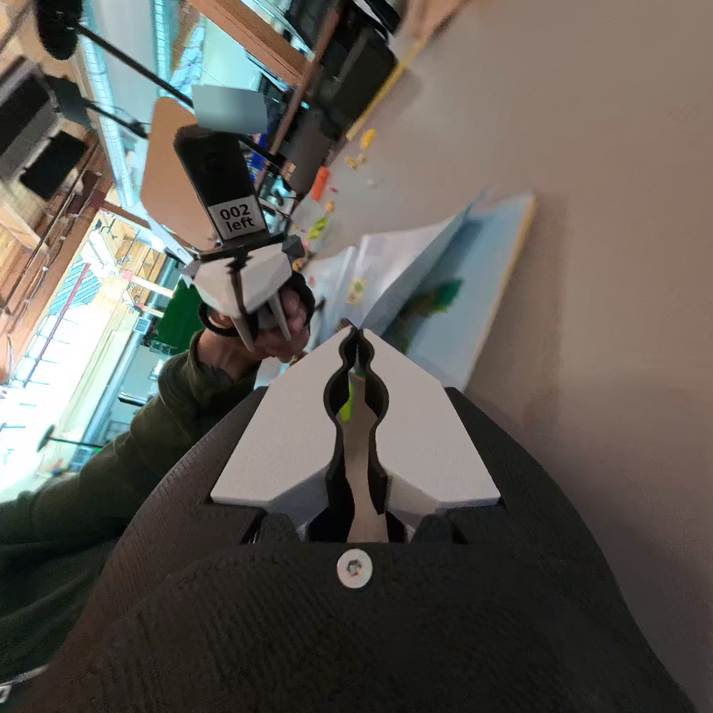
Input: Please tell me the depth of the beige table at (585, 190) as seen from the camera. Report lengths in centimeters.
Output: 14 cm
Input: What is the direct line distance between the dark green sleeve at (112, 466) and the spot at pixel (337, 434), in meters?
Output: 0.44 m
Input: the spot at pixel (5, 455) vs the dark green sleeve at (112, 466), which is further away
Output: the spot at pixel (5, 455)
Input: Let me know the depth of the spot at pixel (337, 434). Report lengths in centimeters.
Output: 8 cm
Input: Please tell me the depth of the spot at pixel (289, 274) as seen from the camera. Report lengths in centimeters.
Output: 19 cm
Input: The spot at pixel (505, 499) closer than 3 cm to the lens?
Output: nope
